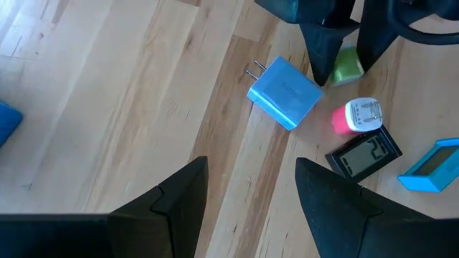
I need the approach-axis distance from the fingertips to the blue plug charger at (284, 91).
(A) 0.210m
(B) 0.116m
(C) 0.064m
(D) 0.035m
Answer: B
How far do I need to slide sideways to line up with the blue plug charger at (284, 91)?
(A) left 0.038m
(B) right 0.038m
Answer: B
